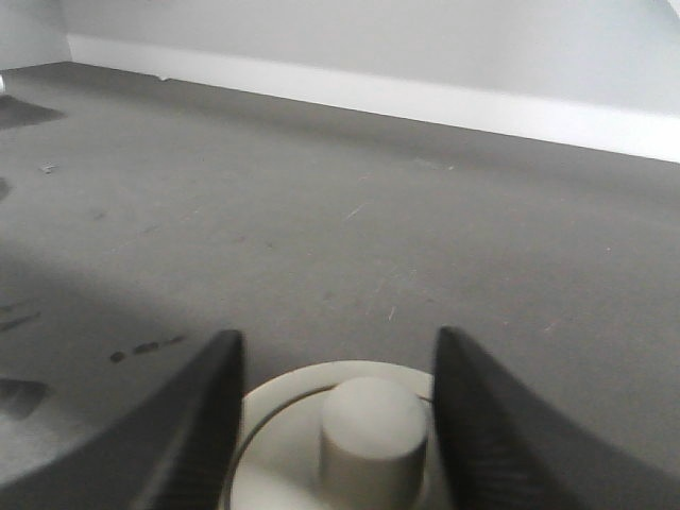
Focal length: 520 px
How much farther away does the point at (x=660, y=286) sit than the point at (x=223, y=448)?
a) 470 millimeters
b) 902 millimeters
c) 245 millimeters
d) 1731 millimeters
c) 245 millimeters
How much farther away does the point at (x=66, y=21) sit than the point at (x=650, y=344)?
a) 383 millimeters
b) 1124 millimeters
c) 657 millimeters
c) 657 millimeters
How much farther away does the point at (x=528, y=224) sit than the point at (x=571, y=290)?
a) 84 millimeters
b) 165 millimeters
c) 118 millimeters
a) 84 millimeters
Please report the distance between the lens and the point at (x=666, y=32).
a) 518 millimeters
b) 955 millimeters
a) 518 millimeters
The point at (x=660, y=286) to the point at (x=66, y=21), how far?
a) 512 millimeters
b) 1019 millimeters
c) 257 millimeters
b) 1019 millimeters
